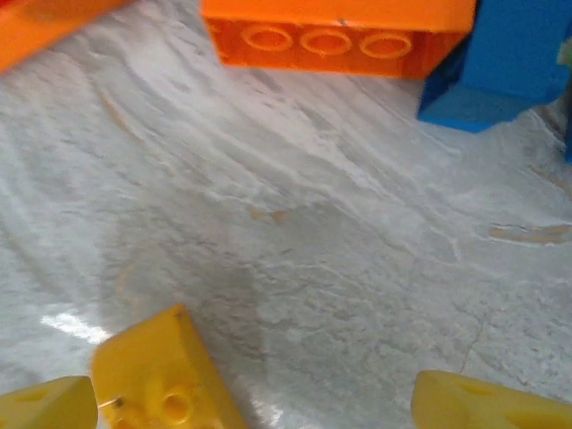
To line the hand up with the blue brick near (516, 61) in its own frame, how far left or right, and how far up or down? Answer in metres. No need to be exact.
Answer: 0.06 m right and 0.07 m up
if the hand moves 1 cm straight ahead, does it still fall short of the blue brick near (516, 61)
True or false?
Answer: True
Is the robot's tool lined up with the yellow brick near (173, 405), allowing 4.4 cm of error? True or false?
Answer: True
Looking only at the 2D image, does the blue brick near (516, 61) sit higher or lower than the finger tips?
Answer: Higher
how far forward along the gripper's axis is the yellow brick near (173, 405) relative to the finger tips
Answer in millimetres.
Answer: 12 mm
